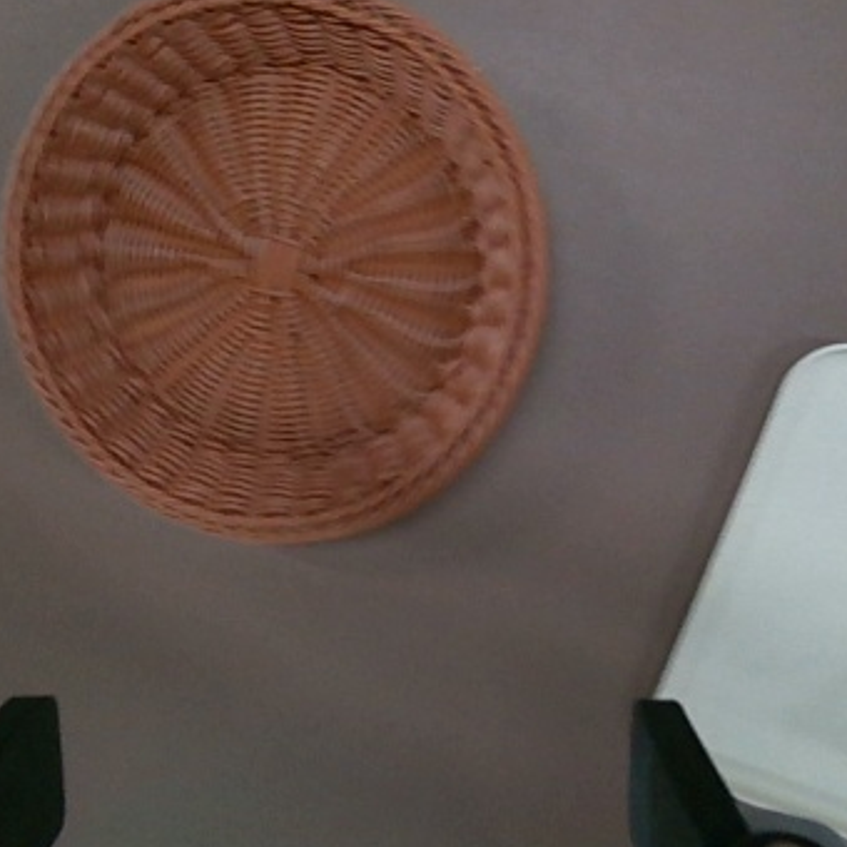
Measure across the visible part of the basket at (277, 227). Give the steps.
Real span ~ 28.9 cm
Edges: (6, 257), (544, 257)
Span in the image = 544 - 6 = 538 px
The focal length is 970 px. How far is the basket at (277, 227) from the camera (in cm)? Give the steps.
Distance = focal length * real span / span in the image = 970 * 28.9 / 538 = 52.1 cm
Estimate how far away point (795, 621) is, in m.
0.542
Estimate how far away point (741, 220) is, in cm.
52.0
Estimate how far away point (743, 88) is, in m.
0.511
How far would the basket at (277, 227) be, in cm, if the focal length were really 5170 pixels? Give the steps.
Distance = focal length * real span / span in the image = 5170 * 28.9 / 538 = 277.7 cm
